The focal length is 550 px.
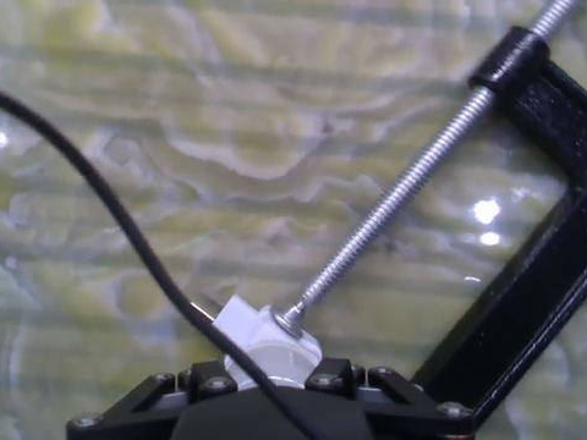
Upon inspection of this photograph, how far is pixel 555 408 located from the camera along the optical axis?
339mm

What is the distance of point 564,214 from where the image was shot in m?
0.32

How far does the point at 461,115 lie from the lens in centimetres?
30.9

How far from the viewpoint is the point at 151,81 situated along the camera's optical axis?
12.88 inches

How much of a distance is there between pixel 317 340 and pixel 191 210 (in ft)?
0.36

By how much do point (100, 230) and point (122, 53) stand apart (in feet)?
0.35

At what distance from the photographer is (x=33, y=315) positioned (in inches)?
12.99

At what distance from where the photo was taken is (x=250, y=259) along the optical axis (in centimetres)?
33.2

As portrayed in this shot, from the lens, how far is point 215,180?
330mm

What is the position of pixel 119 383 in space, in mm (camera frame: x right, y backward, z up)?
(-105, -332, -98)

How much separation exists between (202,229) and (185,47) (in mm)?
109

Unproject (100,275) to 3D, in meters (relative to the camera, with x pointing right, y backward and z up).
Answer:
(-0.116, -0.330, -0.033)

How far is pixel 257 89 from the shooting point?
329 mm

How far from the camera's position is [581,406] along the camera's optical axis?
1.113 feet

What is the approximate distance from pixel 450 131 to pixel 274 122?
101 millimetres

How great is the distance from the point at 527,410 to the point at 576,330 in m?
0.06

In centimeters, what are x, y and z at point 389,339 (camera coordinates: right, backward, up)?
(5.8, -33.6, -7.2)

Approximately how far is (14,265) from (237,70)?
0.18 meters
